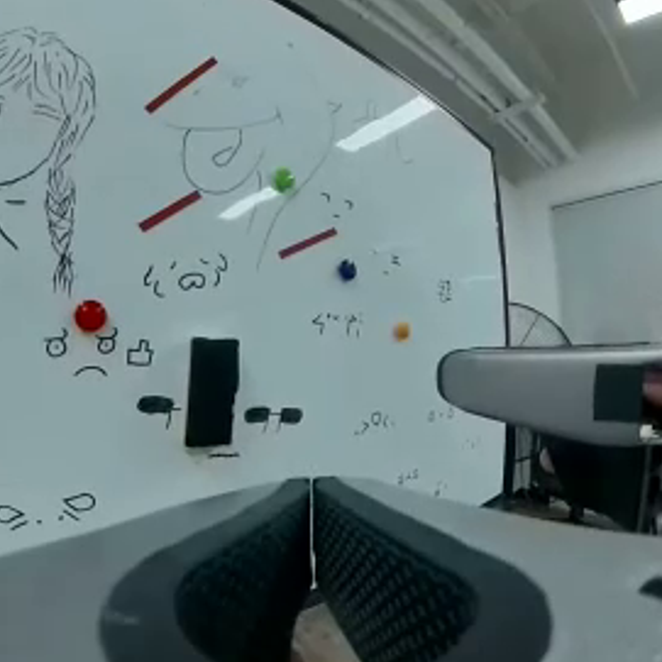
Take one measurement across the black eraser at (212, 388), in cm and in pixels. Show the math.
Real size ≈ 11.5 cm
Edges: (209, 447), (216, 337)
Apparent size = √((216 - 209)² + (447 - 337)²) = 110 px
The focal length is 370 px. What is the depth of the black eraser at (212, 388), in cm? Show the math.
Depth = focal length × real size / apparent size = 370 × 11.5 / 110 = 38.7 cm
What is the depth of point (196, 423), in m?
0.354
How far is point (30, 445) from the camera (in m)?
0.274
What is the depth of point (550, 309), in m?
2.528
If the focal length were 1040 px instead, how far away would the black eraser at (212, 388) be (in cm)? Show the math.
Depth = focal length × real size / apparent size = 1040 × 11.5 / 110 = 108.7 cm
